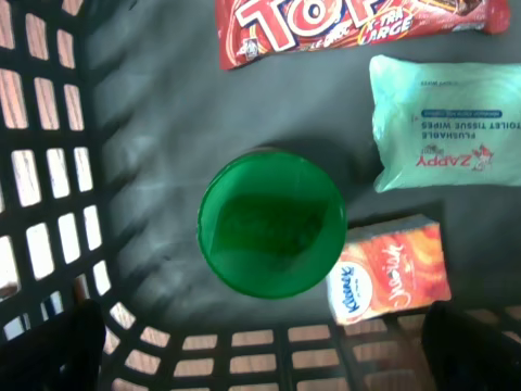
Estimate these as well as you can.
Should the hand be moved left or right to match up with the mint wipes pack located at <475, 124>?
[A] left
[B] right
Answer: B
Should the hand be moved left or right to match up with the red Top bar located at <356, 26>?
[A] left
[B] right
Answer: B
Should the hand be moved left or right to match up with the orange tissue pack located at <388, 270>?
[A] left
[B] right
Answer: B
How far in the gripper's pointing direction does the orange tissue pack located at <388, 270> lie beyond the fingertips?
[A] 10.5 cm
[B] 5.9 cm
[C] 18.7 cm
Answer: A
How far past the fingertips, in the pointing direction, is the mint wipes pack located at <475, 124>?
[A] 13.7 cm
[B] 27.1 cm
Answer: A
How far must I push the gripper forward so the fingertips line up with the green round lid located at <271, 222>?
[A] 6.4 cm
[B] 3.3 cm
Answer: A
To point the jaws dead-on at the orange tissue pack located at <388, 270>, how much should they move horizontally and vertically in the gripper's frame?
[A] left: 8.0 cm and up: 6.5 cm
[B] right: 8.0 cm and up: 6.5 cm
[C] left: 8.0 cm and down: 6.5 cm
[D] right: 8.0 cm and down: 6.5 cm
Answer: D
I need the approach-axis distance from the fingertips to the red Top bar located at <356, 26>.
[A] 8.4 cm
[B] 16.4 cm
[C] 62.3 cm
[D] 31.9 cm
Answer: B
